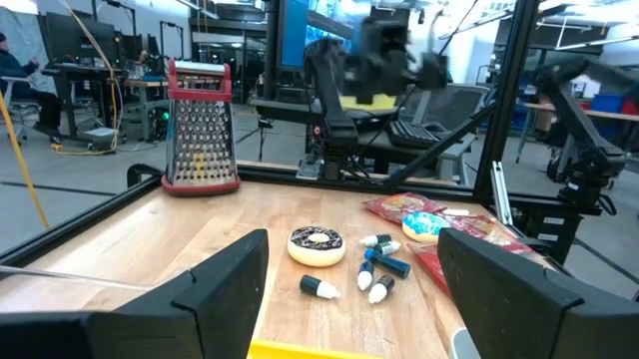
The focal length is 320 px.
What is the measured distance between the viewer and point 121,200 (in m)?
0.570

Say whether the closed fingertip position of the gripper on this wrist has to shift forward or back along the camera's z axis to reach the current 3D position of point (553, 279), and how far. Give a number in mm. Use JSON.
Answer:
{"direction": "back", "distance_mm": 42}

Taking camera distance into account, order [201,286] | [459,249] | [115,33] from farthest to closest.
[115,33], [459,249], [201,286]

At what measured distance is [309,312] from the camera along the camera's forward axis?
35.7cm

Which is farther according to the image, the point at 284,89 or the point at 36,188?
the point at 36,188

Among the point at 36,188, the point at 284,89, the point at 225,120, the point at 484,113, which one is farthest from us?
the point at 36,188

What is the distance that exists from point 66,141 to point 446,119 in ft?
14.687

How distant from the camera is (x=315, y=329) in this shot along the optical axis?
334 mm

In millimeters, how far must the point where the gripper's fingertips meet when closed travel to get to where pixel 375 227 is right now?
488

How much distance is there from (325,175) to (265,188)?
0.150 meters

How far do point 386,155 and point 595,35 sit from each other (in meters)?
5.486

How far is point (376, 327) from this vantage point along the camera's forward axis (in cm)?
34.4

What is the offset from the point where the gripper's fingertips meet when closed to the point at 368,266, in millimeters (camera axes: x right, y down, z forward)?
(51, 91, 314)

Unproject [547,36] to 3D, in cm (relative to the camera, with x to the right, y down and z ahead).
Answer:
(328.6, -213.6, 466.4)

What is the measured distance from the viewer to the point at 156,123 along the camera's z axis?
4.587 meters

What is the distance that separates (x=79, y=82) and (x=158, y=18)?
56.16 inches

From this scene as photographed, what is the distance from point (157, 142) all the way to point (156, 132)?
0.495 ft

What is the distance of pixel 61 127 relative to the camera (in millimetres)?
3932

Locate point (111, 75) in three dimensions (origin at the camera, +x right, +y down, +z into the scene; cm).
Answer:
(-261.2, -133.5, 397.2)

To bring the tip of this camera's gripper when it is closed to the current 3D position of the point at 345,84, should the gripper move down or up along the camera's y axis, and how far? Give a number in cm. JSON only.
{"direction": "up", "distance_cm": 17.0}

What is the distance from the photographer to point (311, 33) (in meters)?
1.167

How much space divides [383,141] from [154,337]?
3.376 feet

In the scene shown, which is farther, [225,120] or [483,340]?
[225,120]

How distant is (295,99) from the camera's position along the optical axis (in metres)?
1.238

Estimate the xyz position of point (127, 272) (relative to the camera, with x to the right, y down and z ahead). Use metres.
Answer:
(-0.240, 0.111, 0.396)

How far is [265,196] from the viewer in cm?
68.0
